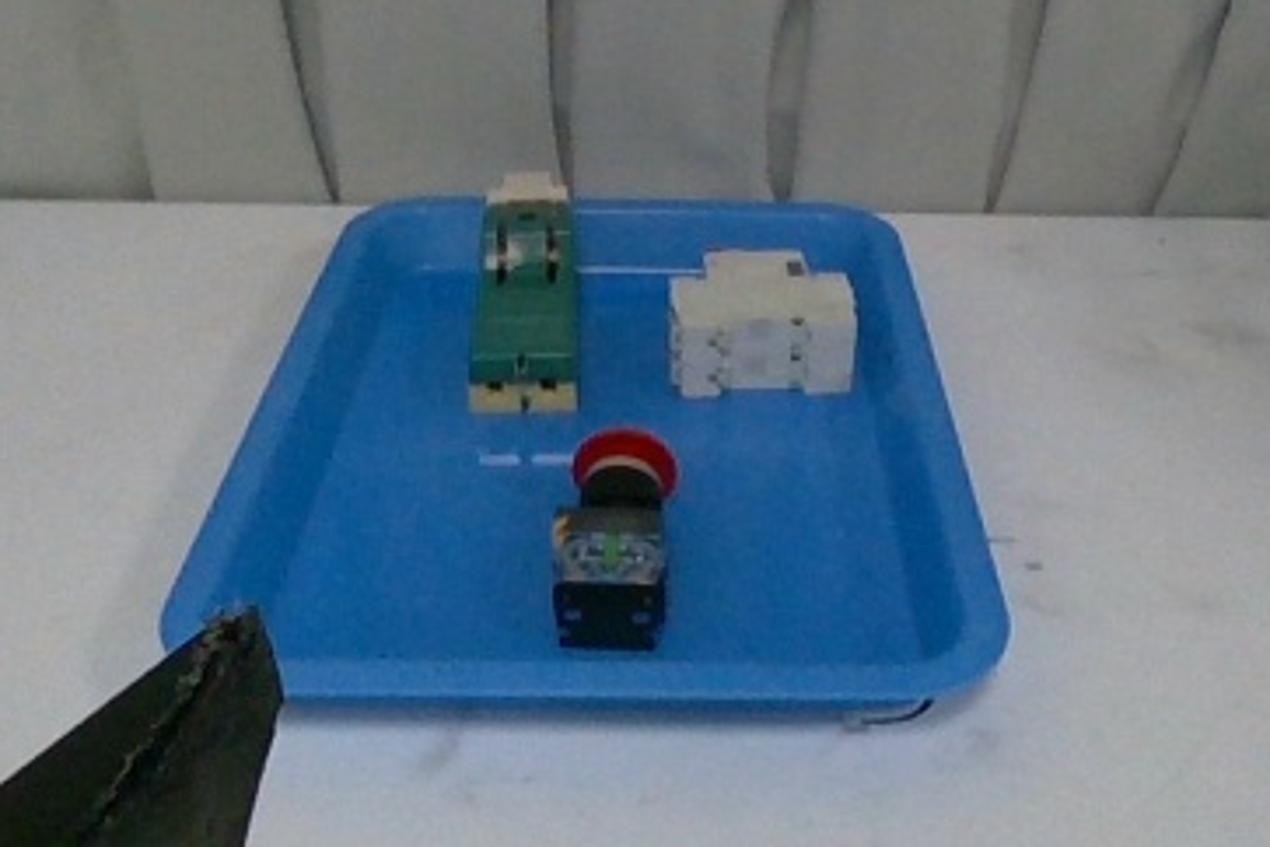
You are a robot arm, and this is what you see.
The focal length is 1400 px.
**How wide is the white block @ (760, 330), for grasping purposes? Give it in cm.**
7.7 centimetres

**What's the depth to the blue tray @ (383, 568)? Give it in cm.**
49.7 centimetres

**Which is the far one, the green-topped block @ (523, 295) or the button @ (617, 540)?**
the green-topped block

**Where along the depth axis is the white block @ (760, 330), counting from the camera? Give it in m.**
0.586 metres

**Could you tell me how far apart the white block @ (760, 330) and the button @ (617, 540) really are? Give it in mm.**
150 millimetres

